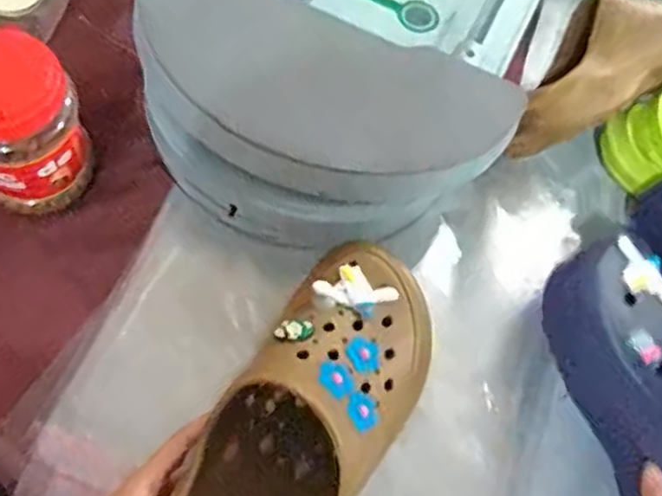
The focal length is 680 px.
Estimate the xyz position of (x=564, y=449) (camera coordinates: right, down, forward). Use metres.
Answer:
(0.170, 0.147, 0.526)

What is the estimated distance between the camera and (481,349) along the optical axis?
1.821ft

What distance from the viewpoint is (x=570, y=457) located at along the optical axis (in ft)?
1.72

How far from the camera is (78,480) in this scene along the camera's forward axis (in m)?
0.47

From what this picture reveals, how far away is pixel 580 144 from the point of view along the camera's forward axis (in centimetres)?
64.1

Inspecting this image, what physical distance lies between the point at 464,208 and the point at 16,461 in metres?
0.41

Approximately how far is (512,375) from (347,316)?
0.480 ft

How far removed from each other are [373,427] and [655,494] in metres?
0.17

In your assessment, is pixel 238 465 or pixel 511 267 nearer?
pixel 238 465

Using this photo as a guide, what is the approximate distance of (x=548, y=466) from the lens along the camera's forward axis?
0.52m

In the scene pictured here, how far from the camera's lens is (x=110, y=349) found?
514mm

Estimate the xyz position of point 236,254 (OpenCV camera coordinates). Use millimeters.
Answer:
(-78, 5, 548)

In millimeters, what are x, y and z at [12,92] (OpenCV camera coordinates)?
(-218, -106, 443)

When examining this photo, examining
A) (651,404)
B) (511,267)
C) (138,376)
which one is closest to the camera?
(651,404)

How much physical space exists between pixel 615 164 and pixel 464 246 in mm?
159

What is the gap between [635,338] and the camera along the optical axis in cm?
48.9

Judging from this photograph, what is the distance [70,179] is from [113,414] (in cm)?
18.8

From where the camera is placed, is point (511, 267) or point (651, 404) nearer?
point (651, 404)

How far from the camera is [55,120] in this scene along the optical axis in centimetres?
48.2

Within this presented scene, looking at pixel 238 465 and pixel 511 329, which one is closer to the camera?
pixel 238 465

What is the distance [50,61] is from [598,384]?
441 mm

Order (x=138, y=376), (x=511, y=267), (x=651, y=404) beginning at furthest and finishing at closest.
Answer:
(x=511, y=267)
(x=138, y=376)
(x=651, y=404)

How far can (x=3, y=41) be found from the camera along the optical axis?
453mm
